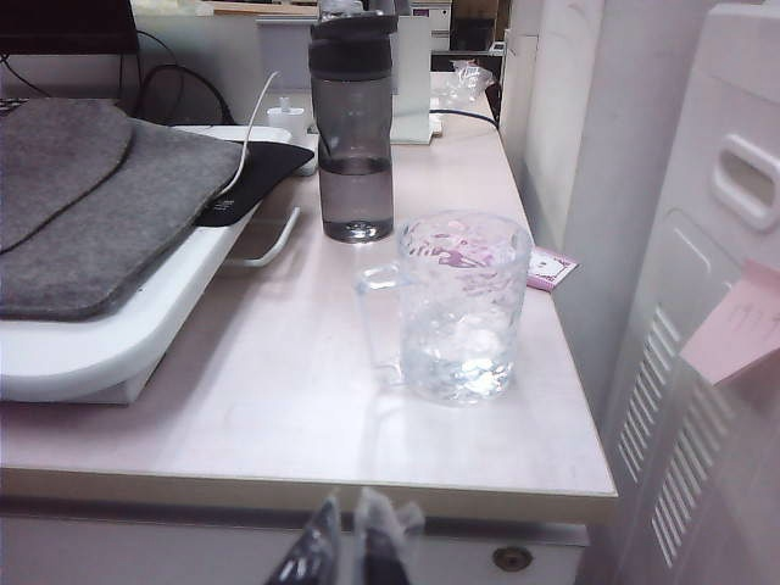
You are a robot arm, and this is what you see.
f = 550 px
Q: Determine the axial distance between the fingertips and the mug.
a. 13.1 centimeters
b. 19.4 centimeters
A: b.
Q: Which direction and how far sideways to align the fingertips with the mug?
a. left by 4.2 centimeters
b. right by 4.2 centimeters
A: b.
